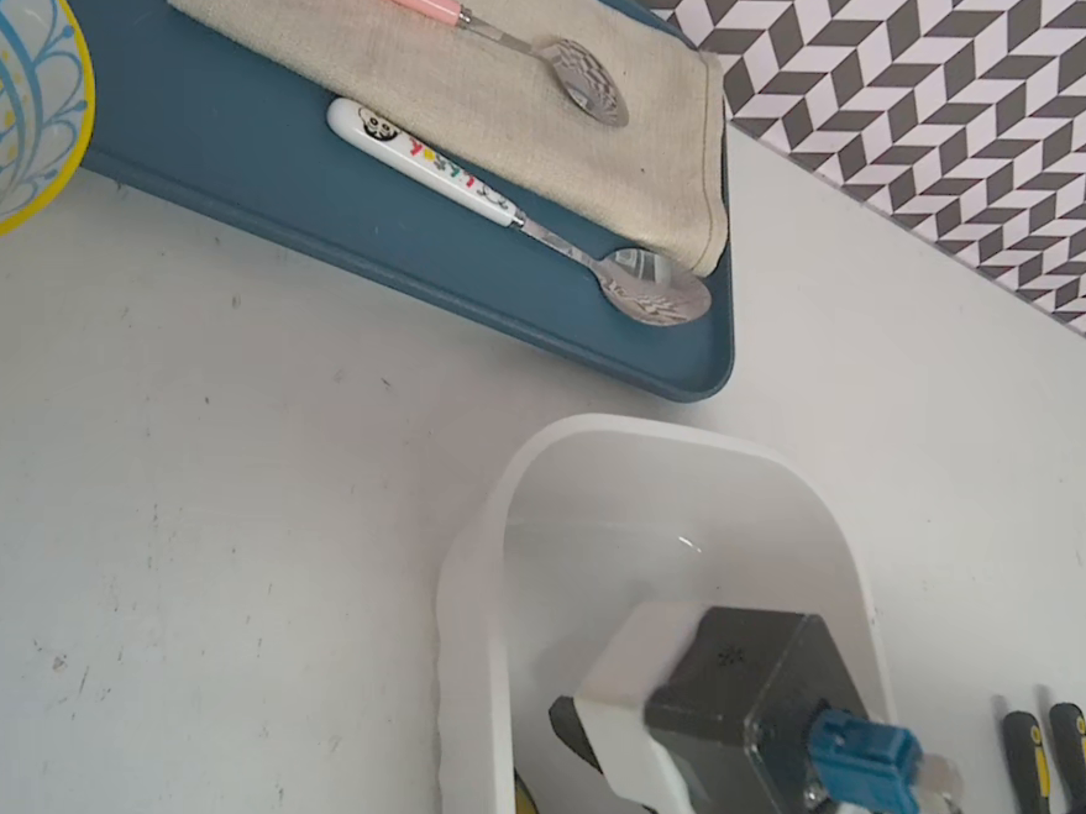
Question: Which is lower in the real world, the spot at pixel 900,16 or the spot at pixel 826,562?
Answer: It's the spot at pixel 826,562.

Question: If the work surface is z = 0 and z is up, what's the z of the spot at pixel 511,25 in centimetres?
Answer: It's 2.5 cm up.

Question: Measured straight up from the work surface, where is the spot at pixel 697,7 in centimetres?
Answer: It's 4.8 cm up.

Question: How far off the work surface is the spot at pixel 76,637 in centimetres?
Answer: It's 0.0 cm up.

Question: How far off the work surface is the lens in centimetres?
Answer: The camera is at 27.6 cm.

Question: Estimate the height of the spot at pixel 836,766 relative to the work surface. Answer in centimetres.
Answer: It's 15.8 cm up.

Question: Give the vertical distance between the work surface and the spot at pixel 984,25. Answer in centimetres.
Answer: It's 12.7 cm up.

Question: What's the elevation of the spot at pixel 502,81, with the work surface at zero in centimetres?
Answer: Its height is 2.2 cm.

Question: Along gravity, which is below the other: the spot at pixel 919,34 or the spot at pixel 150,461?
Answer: It's the spot at pixel 150,461.

